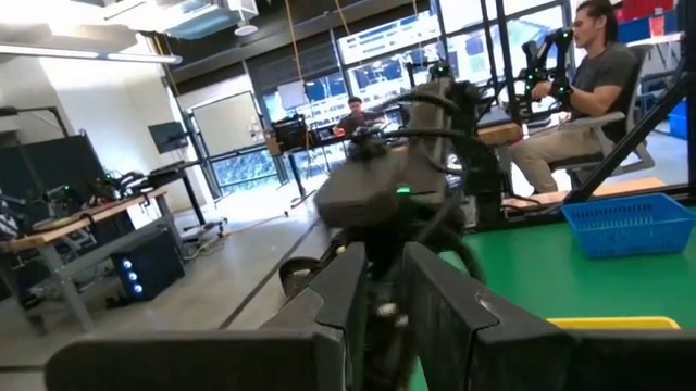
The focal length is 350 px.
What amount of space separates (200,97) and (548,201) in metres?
4.896

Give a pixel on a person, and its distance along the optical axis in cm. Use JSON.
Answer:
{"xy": [593, 76], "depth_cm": 169.9}

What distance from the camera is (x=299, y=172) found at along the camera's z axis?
4660mm

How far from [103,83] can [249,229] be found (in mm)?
2391

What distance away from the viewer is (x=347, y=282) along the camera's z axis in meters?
0.078

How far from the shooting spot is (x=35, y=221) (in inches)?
101.41

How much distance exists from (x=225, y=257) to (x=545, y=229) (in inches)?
123.80

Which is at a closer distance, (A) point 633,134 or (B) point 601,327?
(B) point 601,327

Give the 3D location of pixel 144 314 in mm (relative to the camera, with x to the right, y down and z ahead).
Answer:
(-1558, 872, 2624)

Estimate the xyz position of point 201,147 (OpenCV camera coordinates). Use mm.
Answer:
(-2070, -710, 4855)

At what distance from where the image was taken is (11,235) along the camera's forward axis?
2.456 metres

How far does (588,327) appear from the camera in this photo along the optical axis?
0.353 metres

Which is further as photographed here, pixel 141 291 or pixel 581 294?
pixel 141 291

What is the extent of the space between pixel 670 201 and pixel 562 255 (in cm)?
17.5

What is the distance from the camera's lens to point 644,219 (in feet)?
1.923

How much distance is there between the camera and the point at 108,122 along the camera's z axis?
157.19 inches

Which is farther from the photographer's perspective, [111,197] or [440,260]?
[111,197]

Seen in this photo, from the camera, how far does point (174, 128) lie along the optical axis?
3469 millimetres
